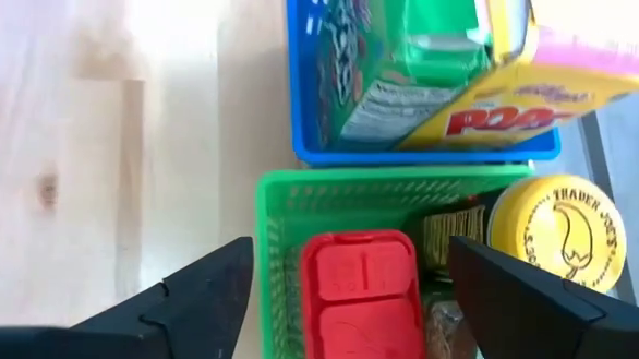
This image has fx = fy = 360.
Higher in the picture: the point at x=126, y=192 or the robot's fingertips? the point at x=126, y=192
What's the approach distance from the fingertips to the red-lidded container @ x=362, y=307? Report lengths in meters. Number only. 0.016
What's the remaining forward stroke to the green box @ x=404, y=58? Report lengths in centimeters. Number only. 2.8
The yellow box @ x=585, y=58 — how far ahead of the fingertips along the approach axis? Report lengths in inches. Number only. 1.6
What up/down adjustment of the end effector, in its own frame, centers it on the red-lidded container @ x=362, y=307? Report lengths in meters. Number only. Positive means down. 0.032
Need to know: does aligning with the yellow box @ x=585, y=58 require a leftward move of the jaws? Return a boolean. false
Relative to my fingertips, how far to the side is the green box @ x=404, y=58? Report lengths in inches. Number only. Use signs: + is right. 0.6
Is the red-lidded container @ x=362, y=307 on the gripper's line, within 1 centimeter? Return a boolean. false
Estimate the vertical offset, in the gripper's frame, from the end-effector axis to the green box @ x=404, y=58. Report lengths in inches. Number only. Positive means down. -2.2
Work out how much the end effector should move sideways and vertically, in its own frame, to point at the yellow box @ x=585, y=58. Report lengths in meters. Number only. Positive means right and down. (0.083, -0.057)
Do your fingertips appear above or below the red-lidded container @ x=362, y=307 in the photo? above
